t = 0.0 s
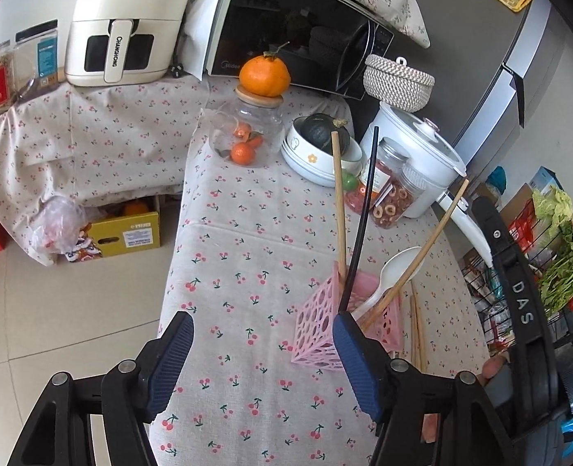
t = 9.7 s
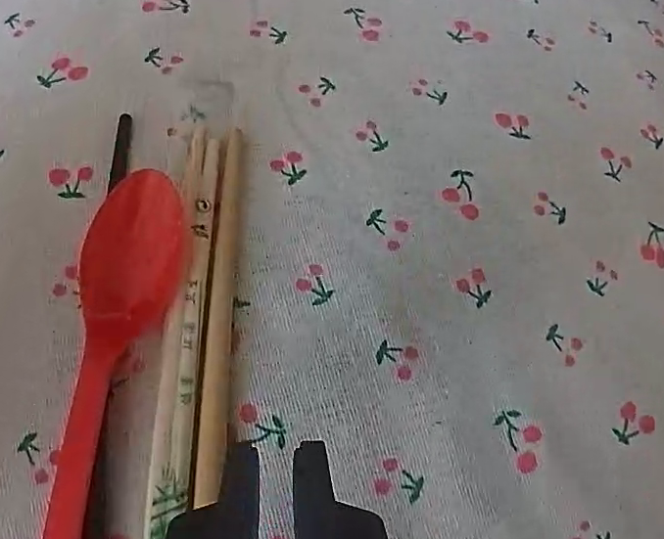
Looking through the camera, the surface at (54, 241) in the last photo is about 6.3in away.
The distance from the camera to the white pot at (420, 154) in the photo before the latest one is 16.0in.
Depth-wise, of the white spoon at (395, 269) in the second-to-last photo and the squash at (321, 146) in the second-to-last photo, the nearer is the white spoon.
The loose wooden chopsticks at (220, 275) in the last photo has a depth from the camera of 6.2in.
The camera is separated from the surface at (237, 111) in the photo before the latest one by 14.9in.
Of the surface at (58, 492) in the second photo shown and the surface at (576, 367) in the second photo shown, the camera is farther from the surface at (576, 367) in the second photo shown.
